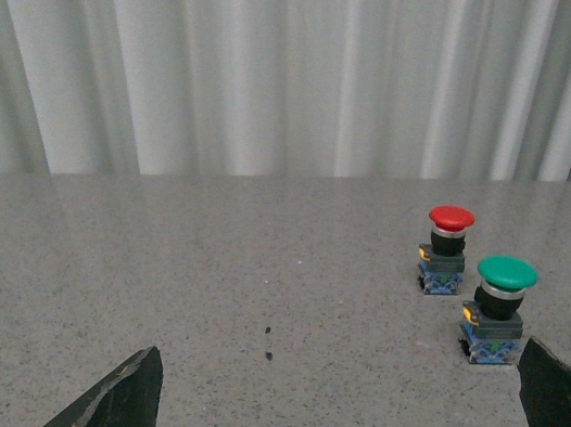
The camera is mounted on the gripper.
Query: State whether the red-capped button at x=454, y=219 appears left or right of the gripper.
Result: Right.
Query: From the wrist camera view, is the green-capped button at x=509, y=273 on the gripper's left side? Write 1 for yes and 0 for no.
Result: 0
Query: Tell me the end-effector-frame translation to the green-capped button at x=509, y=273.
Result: 13.8 cm right, then 8.1 cm down, then 17.4 cm forward.
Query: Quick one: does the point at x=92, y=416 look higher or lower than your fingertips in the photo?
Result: Lower.
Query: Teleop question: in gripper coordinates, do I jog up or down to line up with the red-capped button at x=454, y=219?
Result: Down.
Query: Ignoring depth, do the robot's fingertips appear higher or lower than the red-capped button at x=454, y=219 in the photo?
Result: Lower.
